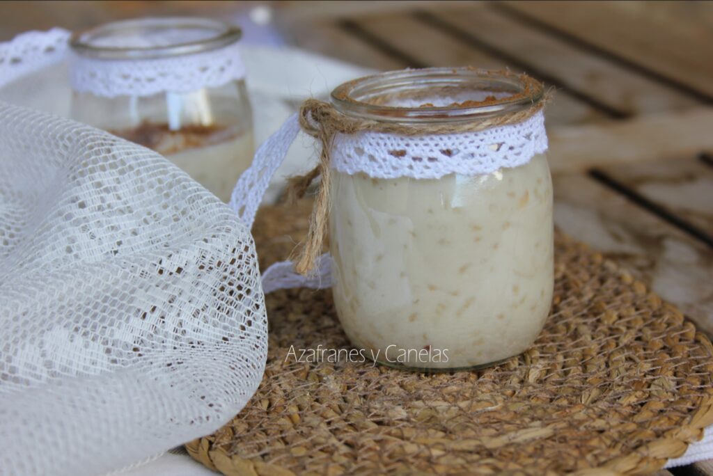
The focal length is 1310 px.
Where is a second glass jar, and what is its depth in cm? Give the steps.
Pixel: (169, 113)
Edge pixels: (96, 28), (244, 169)
Span in the image = √((244 - 96)² + (169 - 28)²) = 204 px
True span ≈ 7.5 cm
Distance from the camera = focal length · true span / span in the image = 1310 · 7.5 / 204 = 48.2 cm
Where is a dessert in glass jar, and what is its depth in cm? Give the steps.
Pixel: (441, 227)
Edge pixels: (432, 68), (449, 367)
Span in the image = √((449 - 432)² + (367 - 68)²) = 299 px
True span ≈ 8.6 cm
Distance from the camera = focal length · true span / span in the image = 1310 · 8.6 / 299 = 37.7 cm
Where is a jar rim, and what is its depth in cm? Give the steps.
Pixel: (432, 83)
Edge pixels: (331, 98), (543, 91)
Span in the image = √((543 - 331)² + (98 - 91)²) = 212 px
True span ≈ 6.3 cm
Distance from the camera = focal length · true span / span in the image = 1310 · 6.3 / 212 = 38.9 cm
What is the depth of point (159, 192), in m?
0.395
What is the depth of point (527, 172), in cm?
37.6
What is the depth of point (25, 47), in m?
0.511
